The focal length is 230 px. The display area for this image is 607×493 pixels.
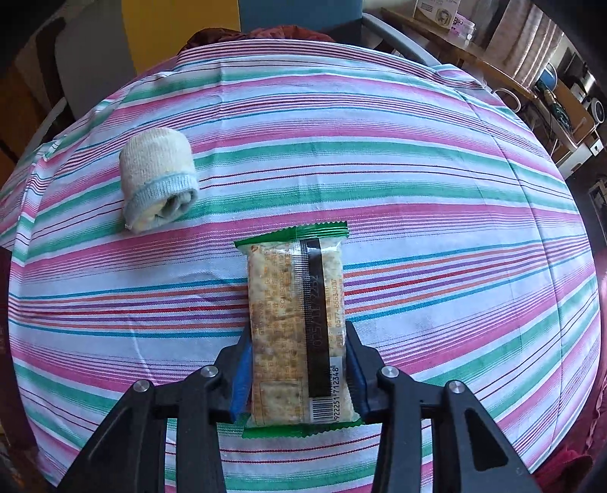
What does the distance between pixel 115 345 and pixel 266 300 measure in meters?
0.117

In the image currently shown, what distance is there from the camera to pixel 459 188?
0.159 metres

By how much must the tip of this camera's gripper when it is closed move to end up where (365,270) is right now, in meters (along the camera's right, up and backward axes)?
(0.039, 0.033, -0.007)

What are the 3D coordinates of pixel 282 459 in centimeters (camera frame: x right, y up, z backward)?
(-0.9, -11.1, -9.9)

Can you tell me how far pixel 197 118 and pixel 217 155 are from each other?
0.066 meters

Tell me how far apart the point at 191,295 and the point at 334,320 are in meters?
0.086

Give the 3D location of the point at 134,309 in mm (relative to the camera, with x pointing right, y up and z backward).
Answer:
(-109, -30, -125)

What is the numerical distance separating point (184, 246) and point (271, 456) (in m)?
0.141

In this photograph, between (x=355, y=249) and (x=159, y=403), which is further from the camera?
(x=355, y=249)

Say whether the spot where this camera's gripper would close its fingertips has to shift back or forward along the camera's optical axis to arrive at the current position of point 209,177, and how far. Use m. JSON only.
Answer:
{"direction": "forward", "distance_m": 0.027}

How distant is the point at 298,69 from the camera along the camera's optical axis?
20.3 cm

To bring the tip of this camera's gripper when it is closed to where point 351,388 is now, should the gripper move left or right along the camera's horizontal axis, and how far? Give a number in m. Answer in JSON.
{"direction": "right", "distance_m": 0.021}

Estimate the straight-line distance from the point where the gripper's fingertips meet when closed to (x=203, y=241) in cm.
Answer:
8.1

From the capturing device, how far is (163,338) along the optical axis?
0.396 ft

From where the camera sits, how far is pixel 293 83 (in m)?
0.194

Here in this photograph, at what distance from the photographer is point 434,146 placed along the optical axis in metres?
0.173

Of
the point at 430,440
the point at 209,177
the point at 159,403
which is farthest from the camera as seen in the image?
the point at 209,177

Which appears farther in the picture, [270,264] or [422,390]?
[270,264]

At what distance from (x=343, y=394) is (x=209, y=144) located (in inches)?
7.83

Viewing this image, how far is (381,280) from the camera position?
13.5cm

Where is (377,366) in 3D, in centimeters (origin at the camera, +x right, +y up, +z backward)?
(3.1, -4.0, -8.3)

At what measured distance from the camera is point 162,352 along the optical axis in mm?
118

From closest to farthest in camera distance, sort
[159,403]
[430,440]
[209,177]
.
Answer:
1. [159,403]
2. [430,440]
3. [209,177]

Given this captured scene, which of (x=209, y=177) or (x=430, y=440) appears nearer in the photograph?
(x=430, y=440)

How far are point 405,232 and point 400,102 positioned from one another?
16.6 centimetres

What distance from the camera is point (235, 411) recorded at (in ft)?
0.218

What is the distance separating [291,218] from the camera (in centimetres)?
14.6
